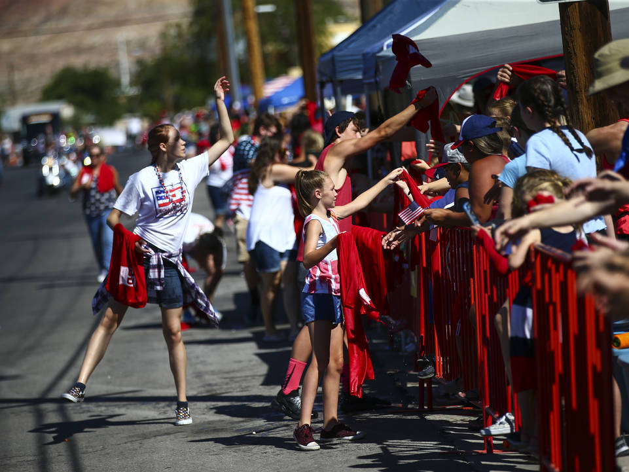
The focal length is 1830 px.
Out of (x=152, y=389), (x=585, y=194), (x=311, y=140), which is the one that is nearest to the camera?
(x=585, y=194)

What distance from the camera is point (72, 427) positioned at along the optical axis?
1374cm

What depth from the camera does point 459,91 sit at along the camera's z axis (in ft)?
84.4

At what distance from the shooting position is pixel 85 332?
70.7ft

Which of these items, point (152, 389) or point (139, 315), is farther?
point (139, 315)

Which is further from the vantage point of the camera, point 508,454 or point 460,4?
point 460,4

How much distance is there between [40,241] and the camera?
132 ft

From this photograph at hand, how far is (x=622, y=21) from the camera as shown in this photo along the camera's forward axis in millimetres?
15738

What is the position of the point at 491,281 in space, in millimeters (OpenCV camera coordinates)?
(941, 243, 9699)

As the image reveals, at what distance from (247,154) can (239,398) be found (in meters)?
6.15

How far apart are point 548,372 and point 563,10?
170 inches

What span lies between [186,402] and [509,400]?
169 inches

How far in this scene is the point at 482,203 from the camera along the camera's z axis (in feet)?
34.3

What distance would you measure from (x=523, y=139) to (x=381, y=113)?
29.4ft

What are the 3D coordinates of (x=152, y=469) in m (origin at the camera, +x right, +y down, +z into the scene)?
(-0.99, 1.43, 11.16)

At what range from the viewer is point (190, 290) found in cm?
1350

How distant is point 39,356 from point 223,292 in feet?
18.0

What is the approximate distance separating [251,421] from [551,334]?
5.36m

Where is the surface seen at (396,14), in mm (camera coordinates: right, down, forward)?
(1001, -2708, 22371)

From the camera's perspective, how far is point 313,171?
37.7 ft

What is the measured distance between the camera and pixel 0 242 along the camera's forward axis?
4138 cm

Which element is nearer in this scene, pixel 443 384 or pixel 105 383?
pixel 443 384

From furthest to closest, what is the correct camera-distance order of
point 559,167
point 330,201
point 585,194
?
1. point 330,201
2. point 559,167
3. point 585,194
